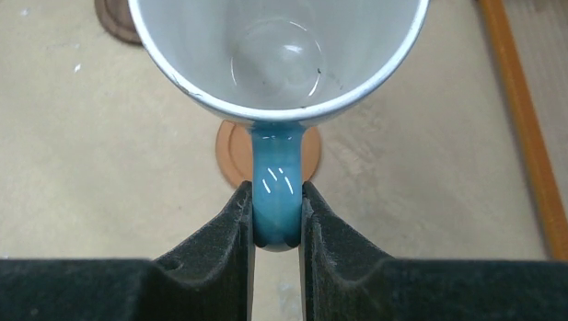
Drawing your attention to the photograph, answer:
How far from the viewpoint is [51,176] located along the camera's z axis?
326 mm

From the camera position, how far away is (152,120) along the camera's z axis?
0.343 m

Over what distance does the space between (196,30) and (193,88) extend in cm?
4.7

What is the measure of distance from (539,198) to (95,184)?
0.382m

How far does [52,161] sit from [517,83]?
0.415 m

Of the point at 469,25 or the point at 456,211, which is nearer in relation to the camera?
the point at 456,211

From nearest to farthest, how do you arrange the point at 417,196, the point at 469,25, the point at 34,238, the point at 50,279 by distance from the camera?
1. the point at 50,279
2. the point at 34,238
3. the point at 417,196
4. the point at 469,25

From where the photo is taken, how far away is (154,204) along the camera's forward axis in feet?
1.086

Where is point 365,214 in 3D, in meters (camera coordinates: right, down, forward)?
(0.071, 0.047, 0.350)

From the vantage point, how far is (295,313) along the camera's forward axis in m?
0.051

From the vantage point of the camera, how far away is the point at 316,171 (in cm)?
35.1

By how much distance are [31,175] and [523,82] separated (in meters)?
0.440

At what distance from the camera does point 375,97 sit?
0.370m

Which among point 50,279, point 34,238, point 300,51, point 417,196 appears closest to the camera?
point 50,279

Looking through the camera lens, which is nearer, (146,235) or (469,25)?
(146,235)

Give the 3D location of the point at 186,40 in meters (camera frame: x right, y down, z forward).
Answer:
(-0.032, -0.039, 0.128)

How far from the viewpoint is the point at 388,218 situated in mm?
352

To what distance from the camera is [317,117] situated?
0.330 feet

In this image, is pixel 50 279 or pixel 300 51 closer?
pixel 50 279

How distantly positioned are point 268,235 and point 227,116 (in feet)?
0.104

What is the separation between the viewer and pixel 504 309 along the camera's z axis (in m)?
0.032

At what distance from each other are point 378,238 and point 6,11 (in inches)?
15.07

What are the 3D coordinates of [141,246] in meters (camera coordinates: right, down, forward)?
(-0.115, 0.070, 0.324)
